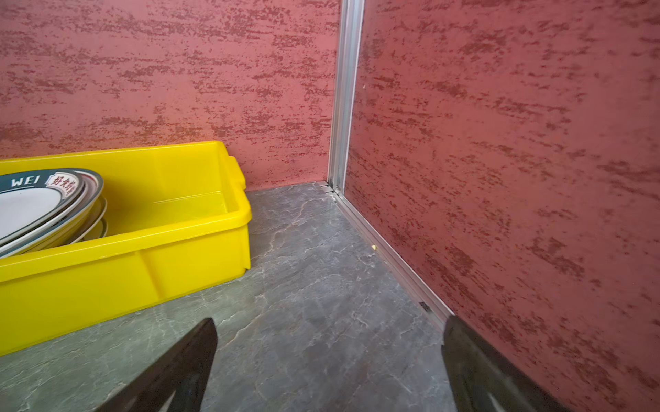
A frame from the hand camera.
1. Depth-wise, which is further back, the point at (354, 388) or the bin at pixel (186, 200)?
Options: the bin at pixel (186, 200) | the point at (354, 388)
the bin at pixel (186, 200)
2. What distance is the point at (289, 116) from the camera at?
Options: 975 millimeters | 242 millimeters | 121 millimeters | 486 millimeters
486 millimeters
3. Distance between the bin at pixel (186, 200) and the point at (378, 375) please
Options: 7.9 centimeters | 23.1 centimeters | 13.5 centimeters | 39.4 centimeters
39.4 centimeters
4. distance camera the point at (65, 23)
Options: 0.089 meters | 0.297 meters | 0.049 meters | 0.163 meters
0.297 meters
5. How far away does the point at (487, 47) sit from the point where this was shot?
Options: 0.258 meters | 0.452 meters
0.258 meters
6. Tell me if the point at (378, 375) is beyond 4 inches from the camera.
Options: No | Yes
Yes
